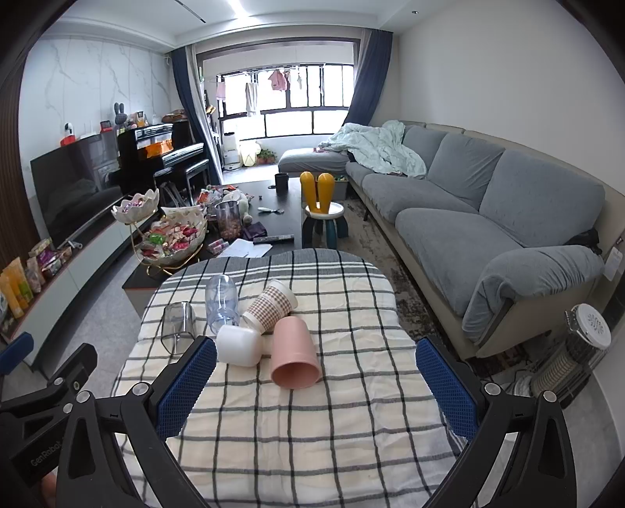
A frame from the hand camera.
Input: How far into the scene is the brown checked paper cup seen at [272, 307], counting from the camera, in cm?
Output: 41.7 cm from the camera.
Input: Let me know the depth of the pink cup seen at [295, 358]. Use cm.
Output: Maybe 30.9 cm.
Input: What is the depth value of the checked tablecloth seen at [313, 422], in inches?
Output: Estimated at 11.4 in.
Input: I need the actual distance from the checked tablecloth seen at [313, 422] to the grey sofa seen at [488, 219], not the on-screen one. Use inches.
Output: That's roughly 53.6 in.
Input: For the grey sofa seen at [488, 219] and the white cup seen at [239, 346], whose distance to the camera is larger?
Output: Probably the grey sofa.
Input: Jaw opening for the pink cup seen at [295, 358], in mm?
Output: I'd estimate 68 mm.
